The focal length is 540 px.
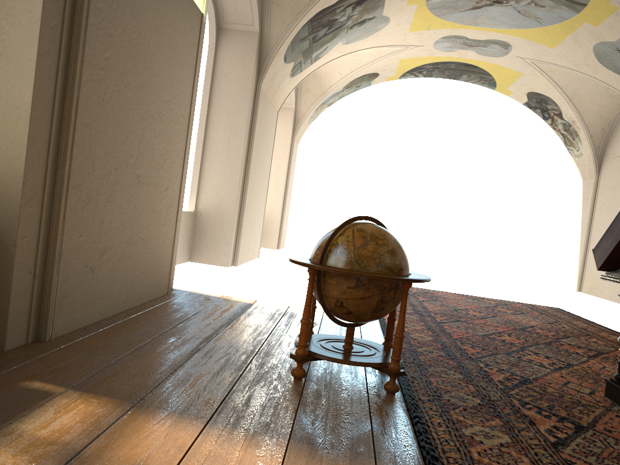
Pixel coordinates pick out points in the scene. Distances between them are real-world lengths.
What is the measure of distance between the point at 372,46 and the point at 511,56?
4.61 meters

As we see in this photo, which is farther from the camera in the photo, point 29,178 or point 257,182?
point 257,182

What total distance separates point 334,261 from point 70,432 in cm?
232

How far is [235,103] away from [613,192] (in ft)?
44.3

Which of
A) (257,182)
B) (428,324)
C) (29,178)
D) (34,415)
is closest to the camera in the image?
(34,415)

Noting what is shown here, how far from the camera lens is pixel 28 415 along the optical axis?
312 cm

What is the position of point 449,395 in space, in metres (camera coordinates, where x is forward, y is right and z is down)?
(4.55, 1.18, 1.29)

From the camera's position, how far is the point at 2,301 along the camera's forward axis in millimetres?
4177

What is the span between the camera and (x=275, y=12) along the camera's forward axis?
38.3ft

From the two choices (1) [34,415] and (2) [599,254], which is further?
(2) [599,254]

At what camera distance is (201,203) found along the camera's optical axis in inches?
474

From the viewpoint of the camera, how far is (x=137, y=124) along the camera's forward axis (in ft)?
19.3

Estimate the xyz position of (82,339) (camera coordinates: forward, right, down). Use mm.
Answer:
(4816, -2040, 862)

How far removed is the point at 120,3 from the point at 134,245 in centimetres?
258

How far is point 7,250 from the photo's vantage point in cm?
416

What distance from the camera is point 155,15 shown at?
234 inches

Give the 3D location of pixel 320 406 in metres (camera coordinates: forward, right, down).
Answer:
(3.93, 0.08, 1.19)

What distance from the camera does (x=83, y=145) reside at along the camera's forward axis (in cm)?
478

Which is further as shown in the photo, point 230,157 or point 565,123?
point 565,123

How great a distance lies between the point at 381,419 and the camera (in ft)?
12.6

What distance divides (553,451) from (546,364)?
2930mm

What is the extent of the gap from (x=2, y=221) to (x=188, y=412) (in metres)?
2.14

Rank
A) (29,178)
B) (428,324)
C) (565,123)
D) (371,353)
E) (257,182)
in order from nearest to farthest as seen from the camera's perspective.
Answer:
(29,178), (371,353), (428,324), (257,182), (565,123)
